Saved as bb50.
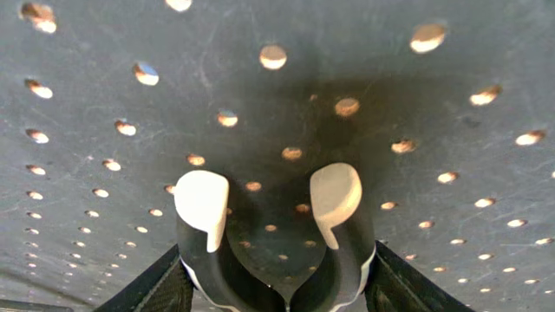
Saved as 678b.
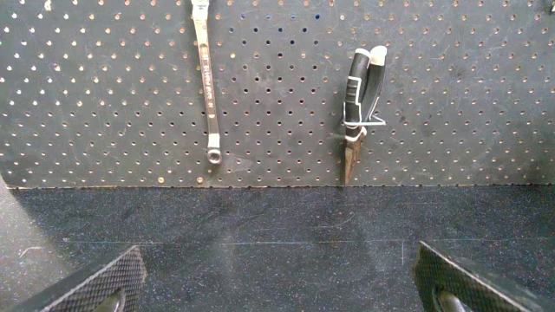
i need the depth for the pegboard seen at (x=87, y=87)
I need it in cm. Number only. 31.9
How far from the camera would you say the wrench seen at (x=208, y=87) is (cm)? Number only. 31.2
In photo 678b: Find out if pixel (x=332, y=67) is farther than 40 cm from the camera No.
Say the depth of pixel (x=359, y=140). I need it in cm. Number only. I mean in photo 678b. 33.4
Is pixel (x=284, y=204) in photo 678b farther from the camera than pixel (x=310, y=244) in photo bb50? Yes.
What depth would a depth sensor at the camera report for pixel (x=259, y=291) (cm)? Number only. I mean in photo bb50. 10.4
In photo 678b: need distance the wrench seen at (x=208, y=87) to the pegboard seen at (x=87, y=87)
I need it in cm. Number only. 14.1
